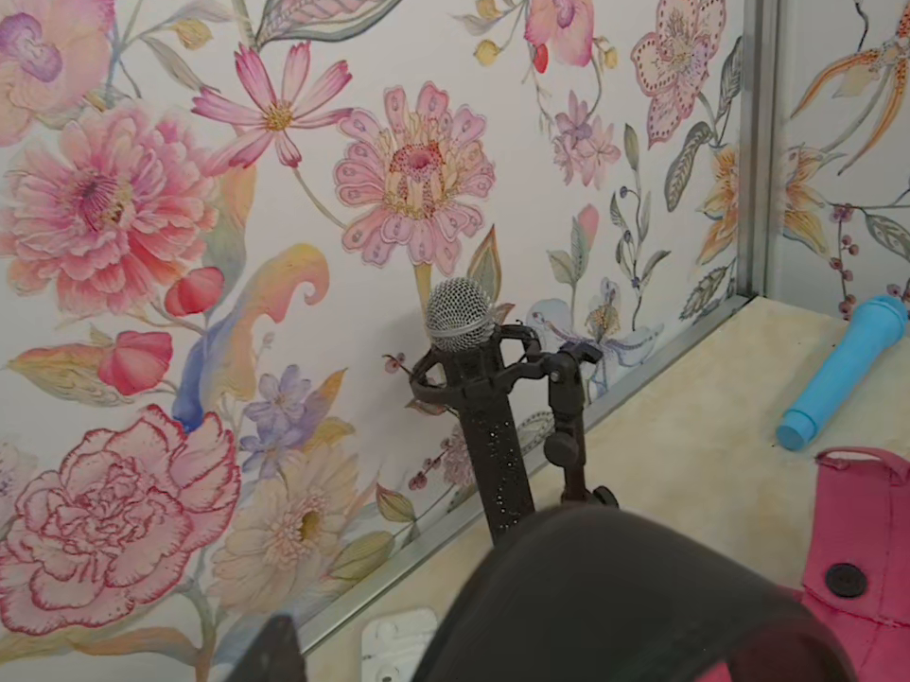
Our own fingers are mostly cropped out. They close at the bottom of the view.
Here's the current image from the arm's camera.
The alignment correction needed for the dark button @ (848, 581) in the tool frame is 0.23 m to the right and 0.22 m down.
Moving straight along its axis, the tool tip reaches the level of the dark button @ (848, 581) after 0.20 m.
